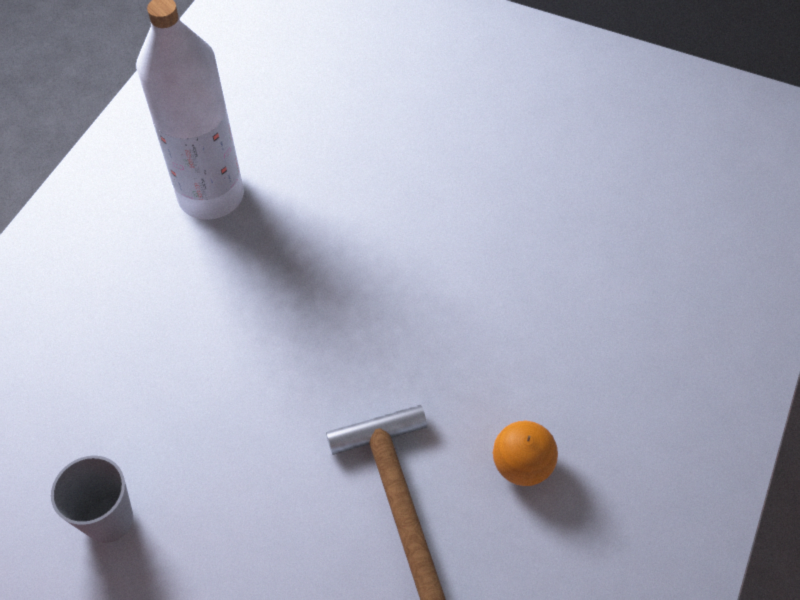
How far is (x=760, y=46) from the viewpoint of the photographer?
1.39 metres

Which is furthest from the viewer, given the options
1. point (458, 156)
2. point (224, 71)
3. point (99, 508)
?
point (224, 71)

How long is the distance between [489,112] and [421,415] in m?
0.49

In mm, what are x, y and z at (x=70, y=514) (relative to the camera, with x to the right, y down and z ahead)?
(-338, 220, 1031)

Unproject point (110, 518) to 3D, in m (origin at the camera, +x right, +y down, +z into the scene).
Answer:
(-0.289, 0.218, 1.002)

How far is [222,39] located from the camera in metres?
1.48

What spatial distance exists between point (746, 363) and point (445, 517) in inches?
15.88

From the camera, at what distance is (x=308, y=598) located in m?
1.03

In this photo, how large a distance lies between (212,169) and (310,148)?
7.15 inches

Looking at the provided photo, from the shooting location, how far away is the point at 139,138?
4.500 ft

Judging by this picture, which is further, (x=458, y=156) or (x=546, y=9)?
(x=546, y=9)

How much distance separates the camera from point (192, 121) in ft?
3.76

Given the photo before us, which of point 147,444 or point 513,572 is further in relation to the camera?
point 147,444

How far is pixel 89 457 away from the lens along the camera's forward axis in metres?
1.02

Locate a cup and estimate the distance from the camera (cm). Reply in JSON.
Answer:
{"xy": [93, 498], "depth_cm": 107.5}

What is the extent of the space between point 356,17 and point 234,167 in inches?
14.92

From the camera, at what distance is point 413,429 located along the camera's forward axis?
1117mm

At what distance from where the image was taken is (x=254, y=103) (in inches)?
55.34
